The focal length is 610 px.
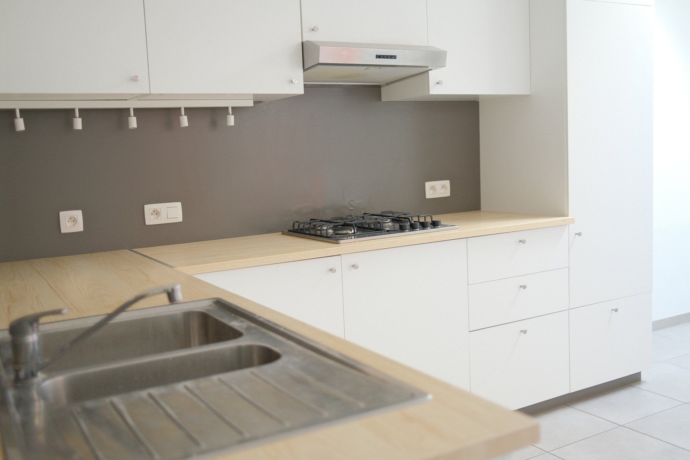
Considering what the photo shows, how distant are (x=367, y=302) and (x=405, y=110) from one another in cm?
122

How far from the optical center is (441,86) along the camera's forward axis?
2818mm

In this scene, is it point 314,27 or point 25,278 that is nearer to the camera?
point 25,278

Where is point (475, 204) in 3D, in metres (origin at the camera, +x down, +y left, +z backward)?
(-0.14, -0.74, -3.45)

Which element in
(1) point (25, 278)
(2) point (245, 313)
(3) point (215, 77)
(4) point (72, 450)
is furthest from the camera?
(3) point (215, 77)

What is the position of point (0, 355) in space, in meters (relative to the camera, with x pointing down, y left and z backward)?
(0.22, 0.61, -1.08)

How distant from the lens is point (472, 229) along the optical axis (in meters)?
2.62

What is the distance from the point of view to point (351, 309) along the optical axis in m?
2.37

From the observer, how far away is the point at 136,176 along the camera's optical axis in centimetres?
254

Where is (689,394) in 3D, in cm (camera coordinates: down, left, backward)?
(81, -168, -298)

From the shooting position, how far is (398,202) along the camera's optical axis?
10.5 feet

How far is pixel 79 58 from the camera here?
6.77ft

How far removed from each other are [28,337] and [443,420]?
2.15 feet

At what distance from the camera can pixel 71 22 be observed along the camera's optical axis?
80.4 inches

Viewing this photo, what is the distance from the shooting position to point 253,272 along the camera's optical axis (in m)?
2.17

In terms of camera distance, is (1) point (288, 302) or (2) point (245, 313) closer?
(2) point (245, 313)

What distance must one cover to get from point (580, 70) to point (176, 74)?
6.07ft

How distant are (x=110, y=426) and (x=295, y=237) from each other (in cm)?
192

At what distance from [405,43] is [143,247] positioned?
4.73 ft

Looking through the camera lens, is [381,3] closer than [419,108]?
Yes

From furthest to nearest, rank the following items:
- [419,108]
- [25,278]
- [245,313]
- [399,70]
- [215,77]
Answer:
[419,108], [399,70], [215,77], [25,278], [245,313]

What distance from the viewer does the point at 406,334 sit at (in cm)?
251

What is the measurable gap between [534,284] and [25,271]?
2100 millimetres
